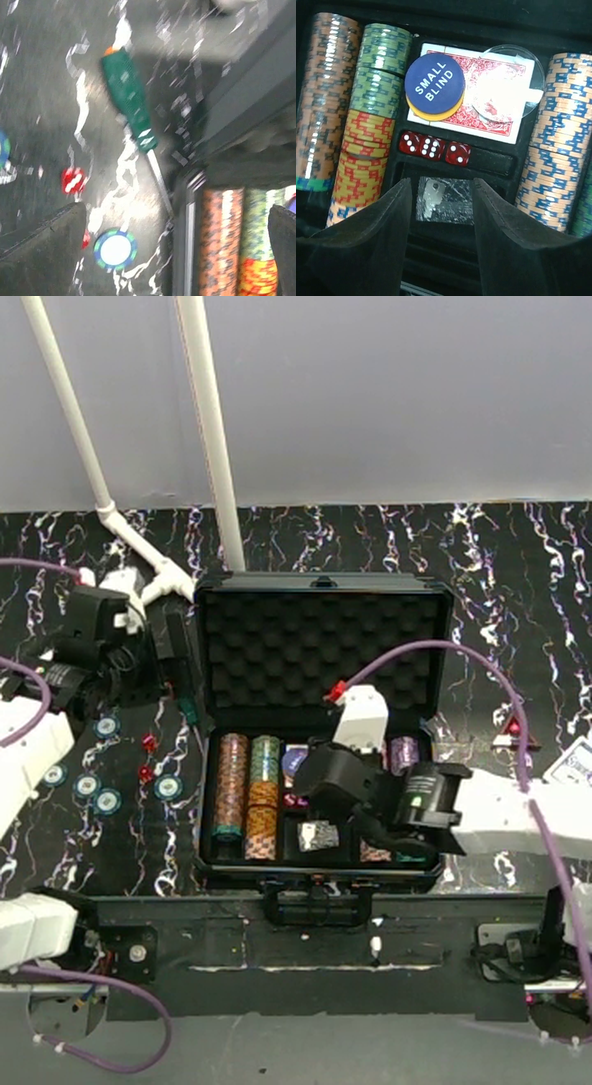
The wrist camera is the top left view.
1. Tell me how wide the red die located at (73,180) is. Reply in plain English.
Approximately 2.0 centimetres.
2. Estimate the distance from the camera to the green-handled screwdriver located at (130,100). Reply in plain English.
It's 25.1 centimetres away.
